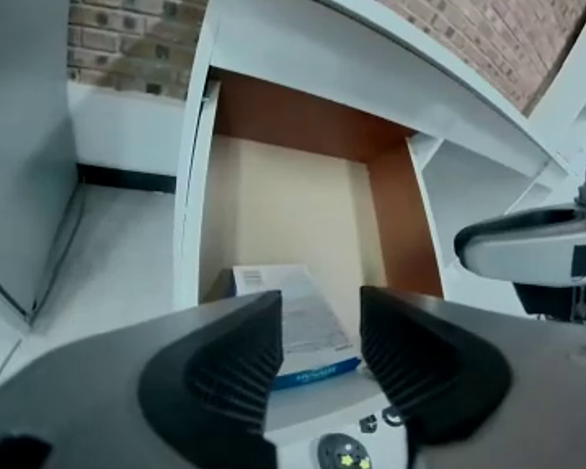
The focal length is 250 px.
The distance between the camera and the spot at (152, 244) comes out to 75.2 centimetres.
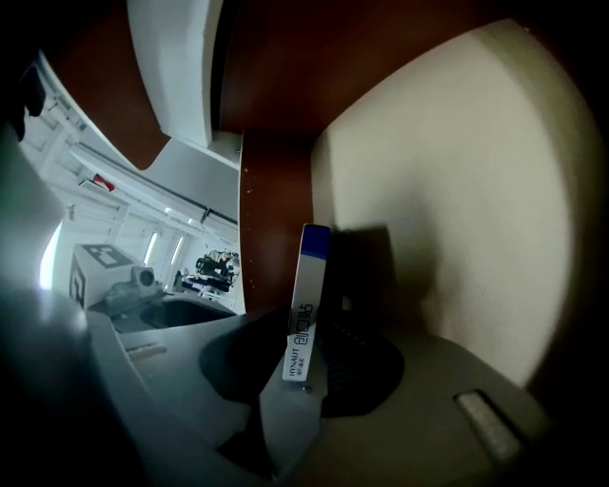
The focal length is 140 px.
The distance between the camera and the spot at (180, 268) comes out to 290.6 centimetres.
